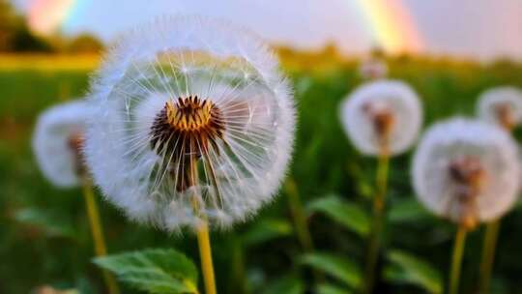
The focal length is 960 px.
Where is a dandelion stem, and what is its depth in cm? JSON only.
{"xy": [299, 216], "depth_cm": 43.6}
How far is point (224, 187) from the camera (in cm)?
25.8
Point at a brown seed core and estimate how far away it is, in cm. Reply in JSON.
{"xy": [187, 134], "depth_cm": 24.4}
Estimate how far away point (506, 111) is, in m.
0.54
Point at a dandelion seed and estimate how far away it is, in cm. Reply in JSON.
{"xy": [189, 125], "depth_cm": 24.4}
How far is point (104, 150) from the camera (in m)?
0.25
